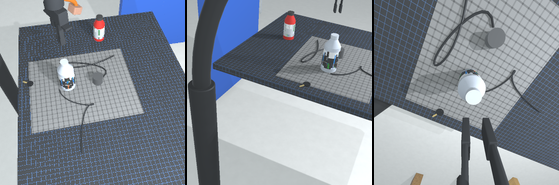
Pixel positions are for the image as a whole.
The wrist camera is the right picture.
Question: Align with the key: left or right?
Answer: Relative to my fingers, the key is on my left.

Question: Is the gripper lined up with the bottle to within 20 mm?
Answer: Yes.

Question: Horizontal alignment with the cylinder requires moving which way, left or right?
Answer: With respect to the fingers, the cylinder is located on the right.

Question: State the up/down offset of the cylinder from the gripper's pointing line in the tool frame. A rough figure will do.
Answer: For the arm to point straight at the cylinder, its up/down shift in the gripper's own frame is 101 mm up.

